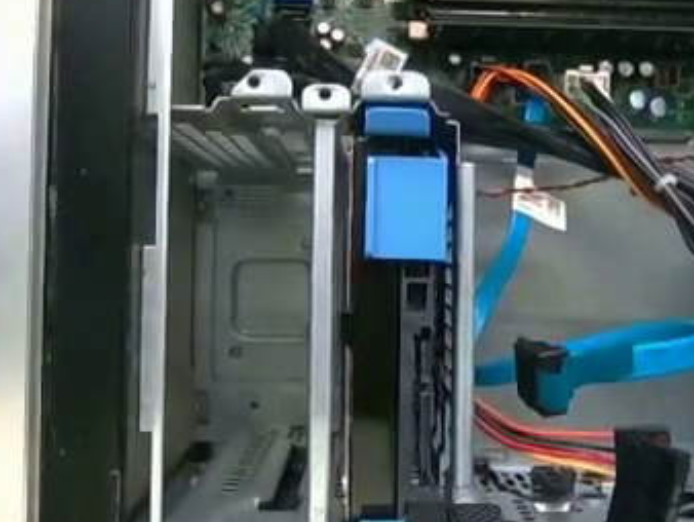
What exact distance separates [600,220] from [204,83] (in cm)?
18.5

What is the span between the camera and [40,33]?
0.37m

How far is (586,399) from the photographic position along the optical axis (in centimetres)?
36.6

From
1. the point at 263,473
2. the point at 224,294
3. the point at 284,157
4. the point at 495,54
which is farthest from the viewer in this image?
the point at 224,294

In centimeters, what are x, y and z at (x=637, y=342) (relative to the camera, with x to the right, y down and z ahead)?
(6.5, 1.8, 17.9)

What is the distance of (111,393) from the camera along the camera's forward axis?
0.635 ft

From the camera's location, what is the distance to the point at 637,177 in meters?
0.29

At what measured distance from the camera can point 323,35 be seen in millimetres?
342

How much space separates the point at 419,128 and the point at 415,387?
0.07m

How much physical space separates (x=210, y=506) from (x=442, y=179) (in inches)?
4.57

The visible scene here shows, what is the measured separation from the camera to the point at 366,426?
0.21m

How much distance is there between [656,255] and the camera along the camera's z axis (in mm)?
365

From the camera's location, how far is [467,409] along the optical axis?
0.22m

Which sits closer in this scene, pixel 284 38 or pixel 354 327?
pixel 354 327

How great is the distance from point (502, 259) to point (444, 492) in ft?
0.34

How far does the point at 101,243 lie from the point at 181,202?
0.454 feet

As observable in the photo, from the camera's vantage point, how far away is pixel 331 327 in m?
0.21

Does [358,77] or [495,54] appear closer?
[358,77]

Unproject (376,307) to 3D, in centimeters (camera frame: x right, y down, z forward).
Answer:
(0.8, 1.2, 21.3)

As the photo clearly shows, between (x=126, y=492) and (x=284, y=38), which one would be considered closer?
(x=126, y=492)

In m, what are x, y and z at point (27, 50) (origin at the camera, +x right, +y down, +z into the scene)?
(-0.143, -0.095, 0.371)

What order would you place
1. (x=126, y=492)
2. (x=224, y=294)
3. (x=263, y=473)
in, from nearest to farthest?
(x=126, y=492), (x=263, y=473), (x=224, y=294)

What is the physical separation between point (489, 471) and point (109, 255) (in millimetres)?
201
